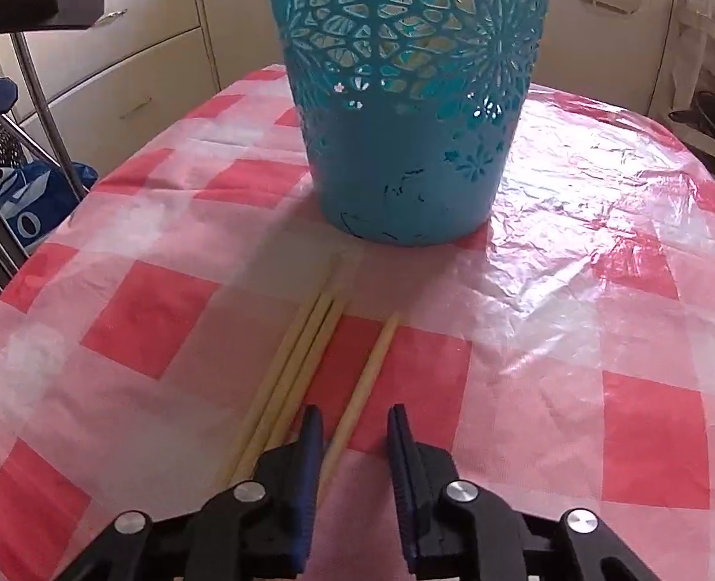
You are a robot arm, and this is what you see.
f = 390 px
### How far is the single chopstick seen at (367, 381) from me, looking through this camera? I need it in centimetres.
13.8 centimetres

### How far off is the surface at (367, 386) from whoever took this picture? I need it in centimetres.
13.6 centimetres

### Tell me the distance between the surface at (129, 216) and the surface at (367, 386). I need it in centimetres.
18.9 centimetres

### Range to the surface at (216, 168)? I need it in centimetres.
24.7 centimetres

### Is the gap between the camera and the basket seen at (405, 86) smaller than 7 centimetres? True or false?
false

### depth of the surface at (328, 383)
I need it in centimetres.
13.9 centimetres

